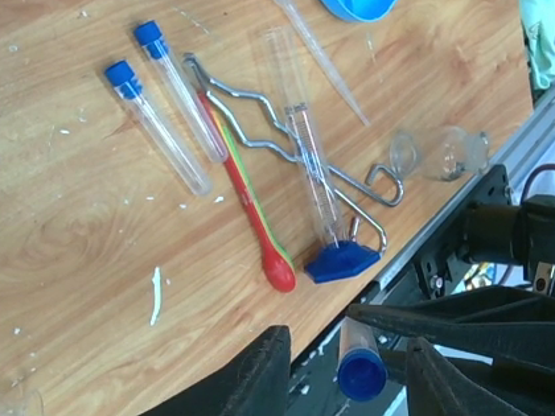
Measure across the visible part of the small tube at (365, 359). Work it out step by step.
Actual size ≈ 1.1 cm
Endpoints: (338, 359), (381, 359)
Apparent size = 381 - 338 = 43 px
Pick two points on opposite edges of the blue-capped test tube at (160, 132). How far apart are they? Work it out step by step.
Actual size ≈ 8.5 cm
Endpoints: (113, 65), (204, 193)
Apparent size = √((204 - 113)² + (193 - 65)²) = 157 px
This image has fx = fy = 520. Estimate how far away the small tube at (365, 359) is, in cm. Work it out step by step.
Distance = focal length · actual size / apparent size = 520 · 1.1 / 43 = 13.3 cm
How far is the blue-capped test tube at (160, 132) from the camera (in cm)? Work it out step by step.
Distance = focal length · actual size / apparent size = 520 · 8.5 / 157 = 28.2 cm
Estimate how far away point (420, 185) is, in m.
0.494
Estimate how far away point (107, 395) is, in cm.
28.6
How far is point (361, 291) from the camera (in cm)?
44.8
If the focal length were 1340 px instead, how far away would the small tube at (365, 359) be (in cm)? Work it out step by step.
Distance = focal length · actual size / apparent size = 1340 · 1.1 / 43 = 34.3 cm
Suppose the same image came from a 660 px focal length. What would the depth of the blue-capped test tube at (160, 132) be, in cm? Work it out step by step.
Distance = focal length · actual size / apparent size = 660 · 8.5 / 157 = 35.7 cm
